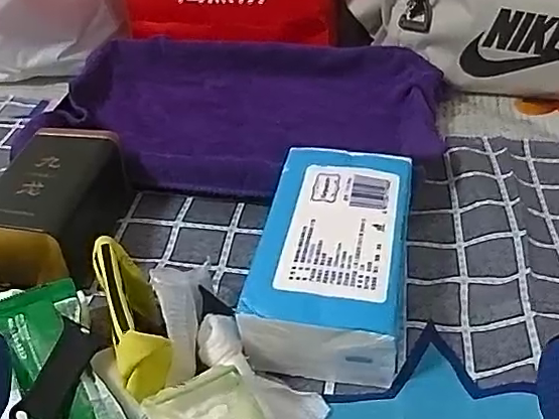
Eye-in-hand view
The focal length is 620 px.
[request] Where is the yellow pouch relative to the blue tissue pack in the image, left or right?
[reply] Left
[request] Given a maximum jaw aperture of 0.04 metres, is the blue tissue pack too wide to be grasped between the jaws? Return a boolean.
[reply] True
